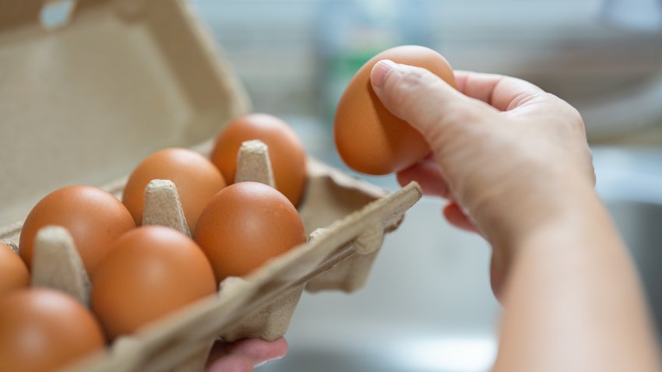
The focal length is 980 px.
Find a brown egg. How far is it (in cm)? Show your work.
Pixel: (377, 123)
Opposite edges: (357, 170), (416, 47)
Span in pixels = √((416 − 357)² + (170 − 47)²) = 136 px
Real span ≈ 5.5 cm
Depth = focal length × real span / span in pixels = 980 × 5.5 / 136 = 39.6 cm
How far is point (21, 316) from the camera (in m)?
0.308
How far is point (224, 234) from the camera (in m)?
0.360
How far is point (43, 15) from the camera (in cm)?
45.0
